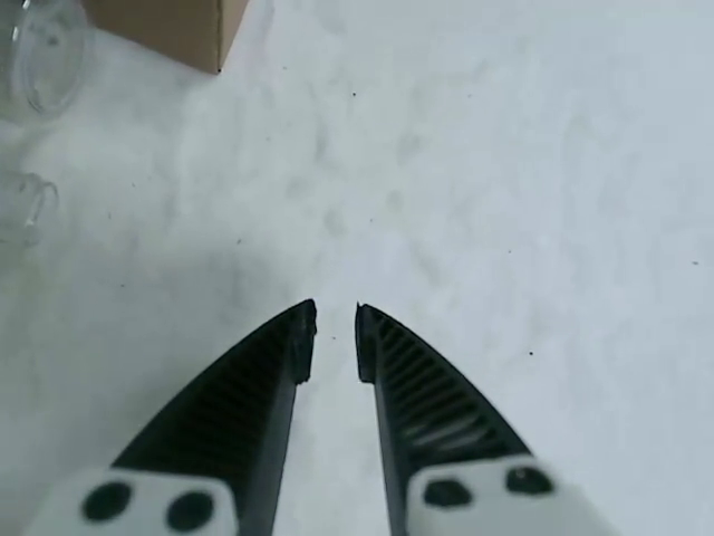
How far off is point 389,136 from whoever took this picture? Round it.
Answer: About 0.19 m
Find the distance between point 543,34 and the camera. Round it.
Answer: About 0.22 m
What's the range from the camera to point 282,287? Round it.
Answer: About 0.17 m
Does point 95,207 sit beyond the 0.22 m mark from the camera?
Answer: No
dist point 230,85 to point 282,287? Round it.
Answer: About 0.07 m
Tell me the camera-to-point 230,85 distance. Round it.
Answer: About 0.18 m
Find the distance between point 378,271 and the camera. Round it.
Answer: About 0.18 m
